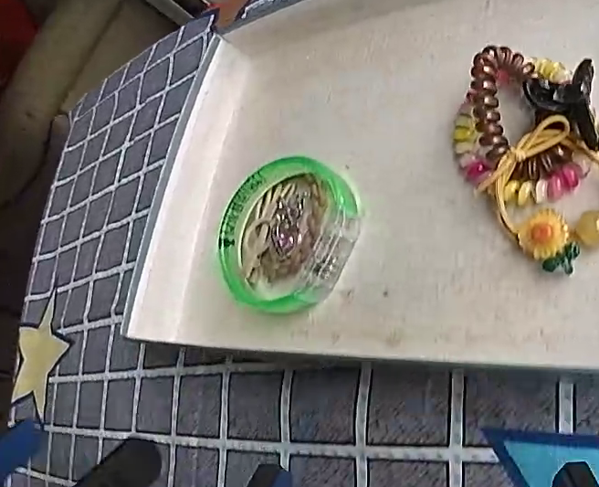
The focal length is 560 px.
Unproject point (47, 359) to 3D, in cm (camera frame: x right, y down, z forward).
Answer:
(-22.0, 8.9, 44.1)

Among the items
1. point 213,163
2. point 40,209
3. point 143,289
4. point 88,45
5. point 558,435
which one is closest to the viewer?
point 558,435

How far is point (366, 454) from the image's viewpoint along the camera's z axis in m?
0.218

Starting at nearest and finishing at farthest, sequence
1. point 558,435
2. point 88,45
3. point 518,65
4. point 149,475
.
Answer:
point 558,435, point 149,475, point 518,65, point 88,45

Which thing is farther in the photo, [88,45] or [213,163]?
[88,45]

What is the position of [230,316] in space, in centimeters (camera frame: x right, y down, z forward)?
(-3.7, 3.8, 29.8)

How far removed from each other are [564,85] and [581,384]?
0.365 feet

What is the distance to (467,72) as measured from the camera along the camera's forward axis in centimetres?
25.3

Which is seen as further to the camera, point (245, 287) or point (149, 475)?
point (245, 287)

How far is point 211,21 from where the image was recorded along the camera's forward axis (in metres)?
0.448

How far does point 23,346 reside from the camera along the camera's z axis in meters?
0.482

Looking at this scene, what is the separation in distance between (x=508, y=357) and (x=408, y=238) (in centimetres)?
7.0

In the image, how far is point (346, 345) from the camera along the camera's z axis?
0.792 feet

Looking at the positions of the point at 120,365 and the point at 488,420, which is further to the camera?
the point at 120,365

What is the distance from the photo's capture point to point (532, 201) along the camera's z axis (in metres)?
0.205

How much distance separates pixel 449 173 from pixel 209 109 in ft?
0.600

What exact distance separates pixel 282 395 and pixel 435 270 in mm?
93

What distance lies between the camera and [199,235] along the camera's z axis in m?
0.343

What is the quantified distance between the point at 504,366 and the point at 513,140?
106mm

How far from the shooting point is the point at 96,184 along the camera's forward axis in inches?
18.90

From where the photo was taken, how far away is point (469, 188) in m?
0.228

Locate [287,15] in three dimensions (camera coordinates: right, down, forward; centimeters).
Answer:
(-1.3, -14.3, 33.4)

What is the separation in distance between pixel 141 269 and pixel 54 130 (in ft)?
3.127
